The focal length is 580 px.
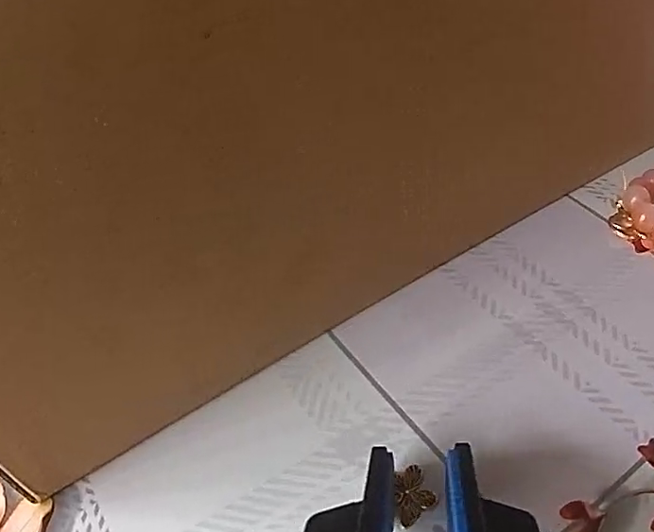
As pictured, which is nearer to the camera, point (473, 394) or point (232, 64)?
point (232, 64)

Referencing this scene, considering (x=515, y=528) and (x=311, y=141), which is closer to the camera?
(x=515, y=528)

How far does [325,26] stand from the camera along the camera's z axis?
10.6cm

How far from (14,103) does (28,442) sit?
80 mm

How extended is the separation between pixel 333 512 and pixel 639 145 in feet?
0.61

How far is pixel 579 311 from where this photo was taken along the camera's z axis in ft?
0.51

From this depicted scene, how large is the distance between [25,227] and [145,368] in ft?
0.16

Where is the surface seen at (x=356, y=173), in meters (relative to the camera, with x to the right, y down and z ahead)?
(0.007, -0.022, 0.134)

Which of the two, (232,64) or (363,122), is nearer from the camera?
(232,64)

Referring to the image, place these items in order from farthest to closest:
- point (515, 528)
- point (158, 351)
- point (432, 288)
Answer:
point (432, 288)
point (158, 351)
point (515, 528)

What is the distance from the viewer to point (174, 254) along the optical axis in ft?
0.39

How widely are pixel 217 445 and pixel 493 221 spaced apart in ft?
0.35

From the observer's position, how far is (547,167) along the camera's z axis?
17.6cm

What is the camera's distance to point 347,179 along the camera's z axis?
13.3 cm

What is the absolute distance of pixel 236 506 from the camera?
0.13m

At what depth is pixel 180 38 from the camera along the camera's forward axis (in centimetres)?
9.3

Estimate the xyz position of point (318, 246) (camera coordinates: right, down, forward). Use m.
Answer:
(-0.002, -0.005, 0.141)

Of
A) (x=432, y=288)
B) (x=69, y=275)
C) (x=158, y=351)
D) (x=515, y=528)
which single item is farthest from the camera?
(x=432, y=288)

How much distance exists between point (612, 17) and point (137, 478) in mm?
186

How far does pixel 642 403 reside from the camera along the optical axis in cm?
12.8

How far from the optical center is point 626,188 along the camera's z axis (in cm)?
18.0

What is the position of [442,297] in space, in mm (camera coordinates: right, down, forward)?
(34, 9, 166)

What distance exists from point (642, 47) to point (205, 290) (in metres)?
0.16
